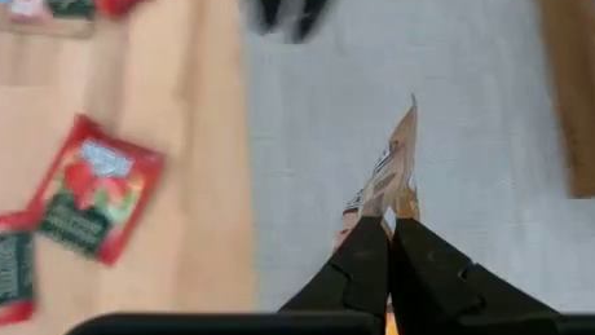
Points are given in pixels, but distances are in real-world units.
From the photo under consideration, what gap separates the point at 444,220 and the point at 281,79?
0.446ft

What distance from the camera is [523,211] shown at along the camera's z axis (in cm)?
24.3

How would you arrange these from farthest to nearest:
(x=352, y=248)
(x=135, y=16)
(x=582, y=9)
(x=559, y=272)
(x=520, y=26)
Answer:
1. (x=135, y=16)
2. (x=520, y=26)
3. (x=559, y=272)
4. (x=582, y=9)
5. (x=352, y=248)

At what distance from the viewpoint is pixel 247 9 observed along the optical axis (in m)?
0.281

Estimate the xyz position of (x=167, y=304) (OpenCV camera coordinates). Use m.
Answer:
(-0.077, 0.082, 0.262)

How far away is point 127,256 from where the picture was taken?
10.58 inches

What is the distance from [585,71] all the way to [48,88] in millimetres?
330

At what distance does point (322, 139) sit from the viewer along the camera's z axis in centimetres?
26.3

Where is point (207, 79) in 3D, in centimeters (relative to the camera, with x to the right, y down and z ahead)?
(-5.8, -5.7, 27.7)

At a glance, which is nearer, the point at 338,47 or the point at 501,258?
the point at 501,258

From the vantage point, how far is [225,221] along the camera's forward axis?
0.264m

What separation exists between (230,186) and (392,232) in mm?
187

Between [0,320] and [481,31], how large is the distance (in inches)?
13.62

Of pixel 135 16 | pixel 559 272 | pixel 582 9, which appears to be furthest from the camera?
pixel 135 16

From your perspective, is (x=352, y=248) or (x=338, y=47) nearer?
(x=352, y=248)

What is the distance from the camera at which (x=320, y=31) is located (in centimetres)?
27.3

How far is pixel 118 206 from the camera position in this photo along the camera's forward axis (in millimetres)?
267

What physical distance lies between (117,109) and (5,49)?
0.290 feet

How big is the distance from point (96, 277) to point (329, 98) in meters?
0.179

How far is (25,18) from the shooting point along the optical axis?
0.962ft

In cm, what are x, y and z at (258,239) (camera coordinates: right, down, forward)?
(-2.3, 4.4, 26.0)

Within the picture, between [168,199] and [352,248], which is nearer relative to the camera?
[352,248]

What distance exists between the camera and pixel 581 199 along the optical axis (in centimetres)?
23.9
